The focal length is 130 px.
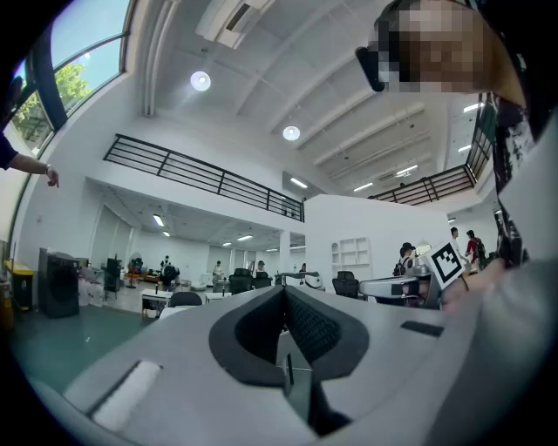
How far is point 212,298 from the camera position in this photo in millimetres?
2539

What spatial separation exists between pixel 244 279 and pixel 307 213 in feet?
10.810

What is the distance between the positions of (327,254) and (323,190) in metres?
4.060

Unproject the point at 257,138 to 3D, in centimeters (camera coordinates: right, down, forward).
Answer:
(-91.2, -325.8, 462.9)

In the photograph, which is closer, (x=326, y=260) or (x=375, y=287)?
(x=375, y=287)

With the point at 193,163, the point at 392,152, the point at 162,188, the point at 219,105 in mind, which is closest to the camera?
the point at 162,188

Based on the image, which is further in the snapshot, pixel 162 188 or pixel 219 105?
pixel 219 105

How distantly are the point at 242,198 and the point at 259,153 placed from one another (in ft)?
6.508

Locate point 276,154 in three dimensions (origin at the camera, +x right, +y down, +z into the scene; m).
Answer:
(-0.170, -2.737, 5.080)

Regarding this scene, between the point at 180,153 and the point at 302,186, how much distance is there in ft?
19.760

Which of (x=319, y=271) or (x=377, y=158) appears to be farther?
(x=377, y=158)

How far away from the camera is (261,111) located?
4158 mm

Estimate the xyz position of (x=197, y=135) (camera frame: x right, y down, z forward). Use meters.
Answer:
(-2.536, -2.611, 3.201)

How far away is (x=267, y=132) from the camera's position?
16.308ft

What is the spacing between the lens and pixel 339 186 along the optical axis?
8.023 metres

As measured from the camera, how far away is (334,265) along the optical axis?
3.411 meters

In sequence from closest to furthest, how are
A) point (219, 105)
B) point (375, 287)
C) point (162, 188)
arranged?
1. point (375, 287)
2. point (162, 188)
3. point (219, 105)

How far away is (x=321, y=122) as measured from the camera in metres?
4.304

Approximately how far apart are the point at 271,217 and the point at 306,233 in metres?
1.504

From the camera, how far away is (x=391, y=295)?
0.173 m

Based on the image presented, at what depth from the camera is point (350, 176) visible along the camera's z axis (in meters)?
6.944

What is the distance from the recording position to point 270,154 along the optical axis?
4.875 metres

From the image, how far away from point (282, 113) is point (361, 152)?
4066 millimetres
